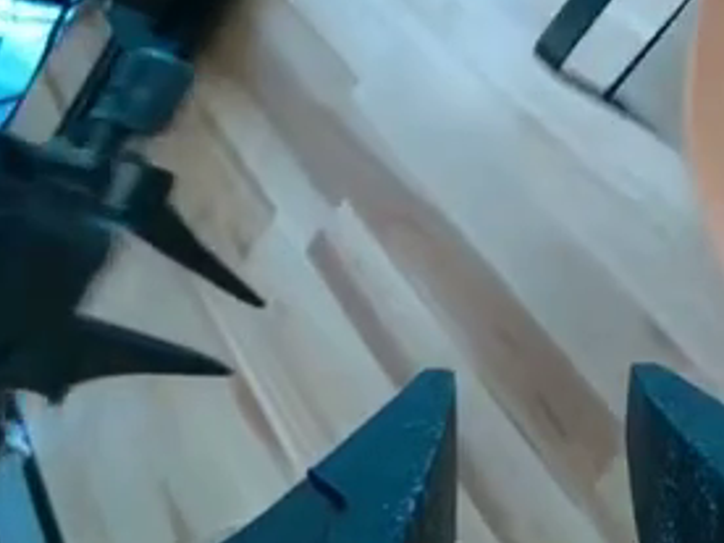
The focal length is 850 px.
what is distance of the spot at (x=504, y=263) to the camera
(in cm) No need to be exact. Roughly 43 centimeters from the viewpoint.
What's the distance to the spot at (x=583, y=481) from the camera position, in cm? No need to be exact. The camera is 38 centimeters from the spot at (x=583, y=481).
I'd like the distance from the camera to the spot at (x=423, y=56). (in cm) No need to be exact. 49 centimeters or so.
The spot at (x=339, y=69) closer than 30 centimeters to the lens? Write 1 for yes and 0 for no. 0
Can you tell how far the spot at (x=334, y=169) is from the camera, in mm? The camera is 533 millimeters from the spot at (x=334, y=169).
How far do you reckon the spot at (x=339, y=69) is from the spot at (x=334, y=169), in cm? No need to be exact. Approximately 7 centimeters.
